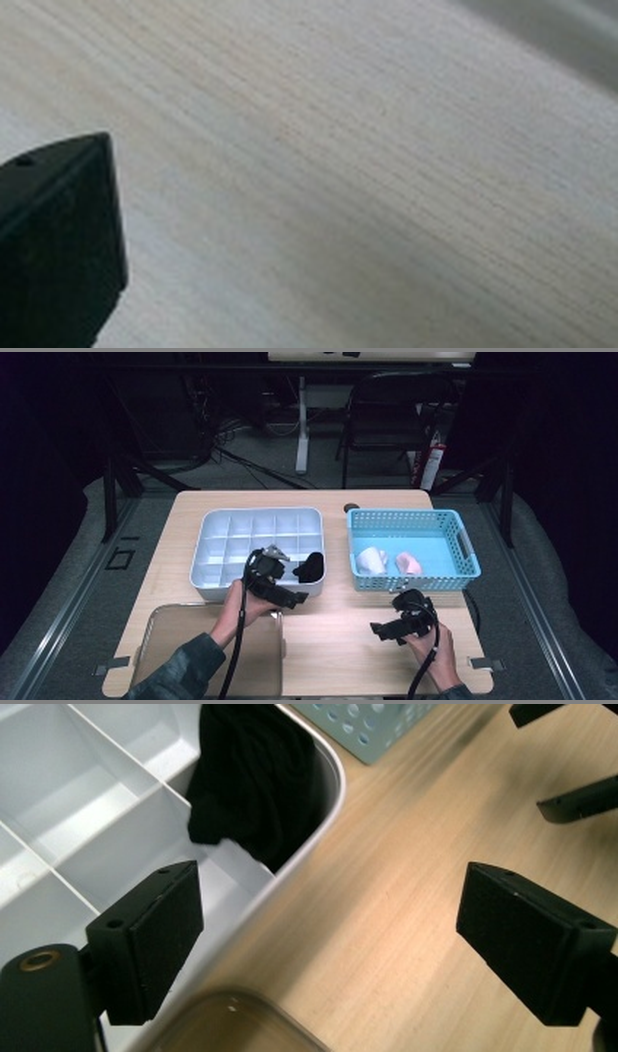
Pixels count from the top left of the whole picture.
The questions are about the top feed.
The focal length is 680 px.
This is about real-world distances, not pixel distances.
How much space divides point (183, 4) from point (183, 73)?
0.016 metres

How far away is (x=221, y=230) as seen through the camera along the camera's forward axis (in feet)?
0.464

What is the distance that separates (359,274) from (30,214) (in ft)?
0.244

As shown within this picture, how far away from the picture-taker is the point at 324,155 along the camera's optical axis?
139mm

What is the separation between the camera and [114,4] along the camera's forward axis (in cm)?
15.6

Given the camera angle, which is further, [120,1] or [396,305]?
[120,1]

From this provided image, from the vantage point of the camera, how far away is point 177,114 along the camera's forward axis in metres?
0.148

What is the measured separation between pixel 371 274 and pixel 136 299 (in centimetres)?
4.7

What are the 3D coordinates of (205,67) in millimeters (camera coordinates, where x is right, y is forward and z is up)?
(-22, 148, 23)

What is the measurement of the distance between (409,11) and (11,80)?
89 millimetres

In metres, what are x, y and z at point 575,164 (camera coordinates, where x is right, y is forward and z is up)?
(0.052, 0.128, 0.002)

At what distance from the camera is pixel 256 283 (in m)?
0.138

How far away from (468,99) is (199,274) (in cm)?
6.4

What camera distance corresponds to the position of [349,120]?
5.48 inches

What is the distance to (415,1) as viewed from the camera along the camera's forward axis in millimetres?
140

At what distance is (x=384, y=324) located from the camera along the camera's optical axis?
131 mm

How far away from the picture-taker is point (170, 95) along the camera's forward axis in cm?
14.9

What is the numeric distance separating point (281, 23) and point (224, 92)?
19 millimetres

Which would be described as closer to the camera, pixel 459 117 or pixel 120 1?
pixel 459 117

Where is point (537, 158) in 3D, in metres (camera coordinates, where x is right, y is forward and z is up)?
(0.045, 0.129, 0.003)
